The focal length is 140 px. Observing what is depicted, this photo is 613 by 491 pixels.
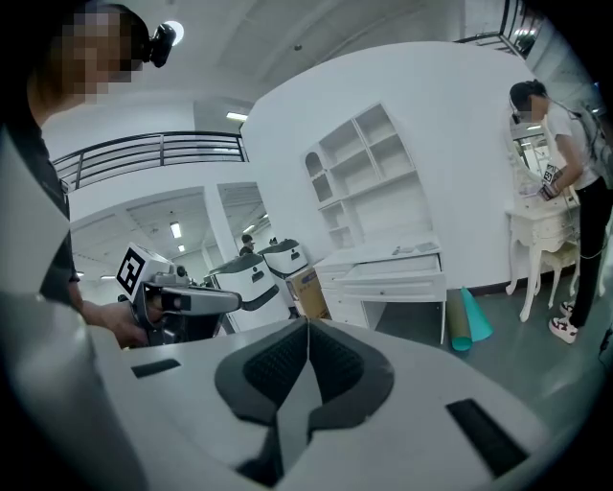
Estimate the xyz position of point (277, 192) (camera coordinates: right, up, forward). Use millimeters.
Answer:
(-508, 897, 2290)

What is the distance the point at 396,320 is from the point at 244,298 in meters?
1.465

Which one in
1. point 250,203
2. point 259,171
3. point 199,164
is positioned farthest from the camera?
point 250,203

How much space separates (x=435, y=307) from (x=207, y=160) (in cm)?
406.8

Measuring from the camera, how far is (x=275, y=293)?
1.529 m

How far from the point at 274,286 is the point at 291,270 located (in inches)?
12.80

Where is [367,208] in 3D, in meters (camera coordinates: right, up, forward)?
(0.625, 0.396, 1.431)

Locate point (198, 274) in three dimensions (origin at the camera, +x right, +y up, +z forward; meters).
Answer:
(-4.293, -1.122, 4.844)

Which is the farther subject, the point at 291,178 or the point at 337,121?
the point at 291,178

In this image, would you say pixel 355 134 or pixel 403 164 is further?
pixel 355 134

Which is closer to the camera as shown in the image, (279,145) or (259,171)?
(279,145)

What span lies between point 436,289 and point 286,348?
733mm

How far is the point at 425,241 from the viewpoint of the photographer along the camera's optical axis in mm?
837

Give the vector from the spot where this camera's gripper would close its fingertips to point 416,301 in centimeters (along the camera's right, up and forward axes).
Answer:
(52.8, -21.4, 46.9)

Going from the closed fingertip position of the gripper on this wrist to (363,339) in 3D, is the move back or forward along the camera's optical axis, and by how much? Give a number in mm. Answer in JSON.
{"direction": "back", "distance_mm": 34}

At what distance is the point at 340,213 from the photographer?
5.419 feet

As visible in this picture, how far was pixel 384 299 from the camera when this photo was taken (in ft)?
2.257

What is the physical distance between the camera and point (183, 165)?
5.615 feet

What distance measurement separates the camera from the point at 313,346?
0.097 metres

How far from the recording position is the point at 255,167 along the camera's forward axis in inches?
98.46

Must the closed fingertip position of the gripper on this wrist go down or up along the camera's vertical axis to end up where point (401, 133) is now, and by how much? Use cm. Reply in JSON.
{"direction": "up", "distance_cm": 90.3}

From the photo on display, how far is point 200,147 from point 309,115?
2.233m

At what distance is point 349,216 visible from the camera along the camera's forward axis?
138.6 cm

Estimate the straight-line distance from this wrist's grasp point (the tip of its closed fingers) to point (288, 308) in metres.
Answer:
1.846

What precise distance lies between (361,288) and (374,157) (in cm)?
108.2

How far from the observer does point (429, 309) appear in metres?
1.103

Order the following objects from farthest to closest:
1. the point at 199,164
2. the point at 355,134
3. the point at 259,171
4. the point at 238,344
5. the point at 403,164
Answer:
1. the point at 259,171
2. the point at 199,164
3. the point at 355,134
4. the point at 403,164
5. the point at 238,344
